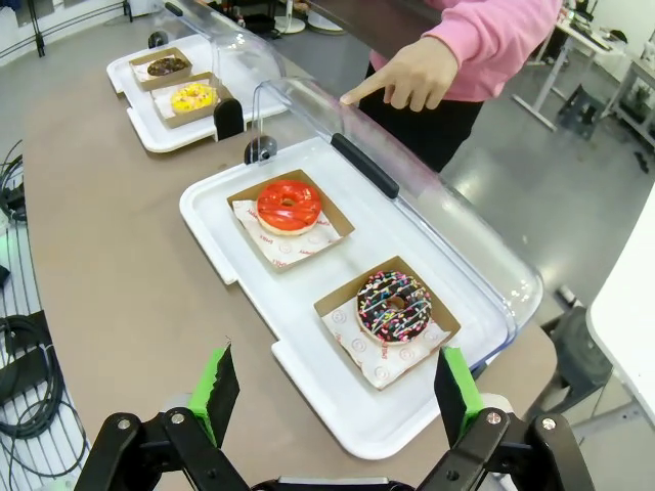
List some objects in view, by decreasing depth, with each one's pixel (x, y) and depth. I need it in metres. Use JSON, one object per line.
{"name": "gray plastic stool", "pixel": [581, 114], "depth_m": 2.615}
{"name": "gray plastic stool", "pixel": [582, 367], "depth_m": 1.004}
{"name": "white serving tray", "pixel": [237, 78], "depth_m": 0.739}
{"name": "white paper liner", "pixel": [140, 71], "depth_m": 0.731}
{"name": "dark chocolate donut", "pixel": [162, 67], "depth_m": 0.718}
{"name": "cardboard food tray", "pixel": [160, 82], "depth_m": 0.701}
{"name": "cardboard food tray", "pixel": [223, 93], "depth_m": 0.680}
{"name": "white paper liner", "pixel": [162, 97], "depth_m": 0.673}
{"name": "yellow frosted donut", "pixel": [190, 97], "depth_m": 0.653}
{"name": "white table", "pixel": [621, 319], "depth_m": 0.547}
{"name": "cardboard food tray", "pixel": [340, 222], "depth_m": 0.532}
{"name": "white paper liner", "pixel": [280, 251], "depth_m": 0.513}
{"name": "red frosted donut", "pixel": [285, 207], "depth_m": 0.512}
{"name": "cardboard food tray", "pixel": [339, 300], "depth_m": 0.467}
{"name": "dark chocolate donut", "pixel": [392, 306], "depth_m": 0.450}
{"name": "white paper liner", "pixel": [381, 364], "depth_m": 0.433}
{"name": "white serving tray", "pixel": [369, 422], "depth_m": 0.391}
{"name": "clear plastic cover", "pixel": [490, 288], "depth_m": 0.312}

